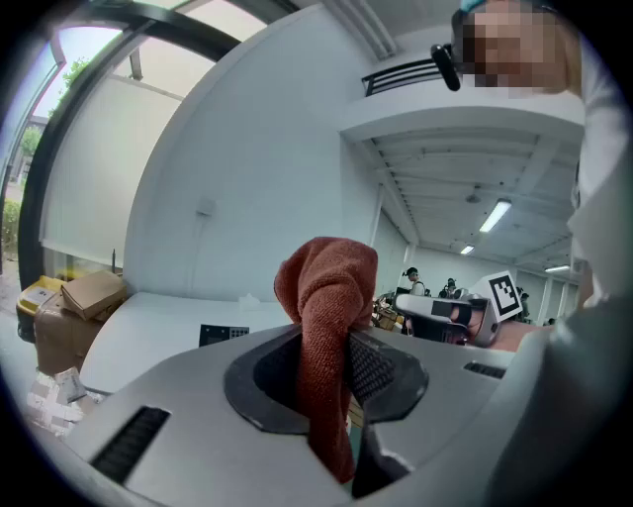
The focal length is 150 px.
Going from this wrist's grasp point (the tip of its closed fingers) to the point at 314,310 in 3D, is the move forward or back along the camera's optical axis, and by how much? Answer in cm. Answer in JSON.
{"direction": "back", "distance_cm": 2.0}

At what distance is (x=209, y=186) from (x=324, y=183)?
37.17 inches

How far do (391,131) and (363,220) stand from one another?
3.605 feet

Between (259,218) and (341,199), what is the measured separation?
36.42 inches

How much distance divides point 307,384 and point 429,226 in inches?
182.04

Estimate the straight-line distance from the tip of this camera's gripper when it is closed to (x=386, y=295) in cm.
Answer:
455.8

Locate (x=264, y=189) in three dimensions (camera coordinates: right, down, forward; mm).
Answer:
(-352, -411, 913)

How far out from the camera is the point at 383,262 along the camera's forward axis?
10.939 feet

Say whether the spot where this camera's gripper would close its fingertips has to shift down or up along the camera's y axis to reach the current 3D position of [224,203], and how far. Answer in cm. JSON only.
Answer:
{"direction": "up", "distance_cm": 33.1}

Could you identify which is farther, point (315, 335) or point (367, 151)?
point (367, 151)

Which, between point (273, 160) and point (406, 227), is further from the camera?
point (406, 227)

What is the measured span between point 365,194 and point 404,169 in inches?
33.72

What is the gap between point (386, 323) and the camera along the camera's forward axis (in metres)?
2.590

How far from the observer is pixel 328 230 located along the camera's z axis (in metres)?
1.445

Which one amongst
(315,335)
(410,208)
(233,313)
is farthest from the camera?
(410,208)

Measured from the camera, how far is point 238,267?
0.878m

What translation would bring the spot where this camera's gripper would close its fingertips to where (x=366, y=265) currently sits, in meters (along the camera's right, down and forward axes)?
(0.031, -0.042, 0.007)

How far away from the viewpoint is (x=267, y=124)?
2.656ft

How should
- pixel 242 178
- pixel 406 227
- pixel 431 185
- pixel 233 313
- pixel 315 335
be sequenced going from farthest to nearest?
pixel 406 227 → pixel 431 185 → pixel 242 178 → pixel 233 313 → pixel 315 335

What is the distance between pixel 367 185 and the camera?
73.95 inches

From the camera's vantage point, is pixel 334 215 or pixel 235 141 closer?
pixel 235 141

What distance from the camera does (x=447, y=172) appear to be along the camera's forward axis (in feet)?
5.238

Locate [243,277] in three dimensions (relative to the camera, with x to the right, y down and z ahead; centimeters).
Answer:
(-48.2, 16.8, 90.5)

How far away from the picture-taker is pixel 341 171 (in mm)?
1444

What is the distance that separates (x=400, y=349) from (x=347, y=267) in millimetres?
62

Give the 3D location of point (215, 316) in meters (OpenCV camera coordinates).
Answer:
(-0.495, 0.311, 0.604)

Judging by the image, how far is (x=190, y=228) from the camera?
0.648 meters
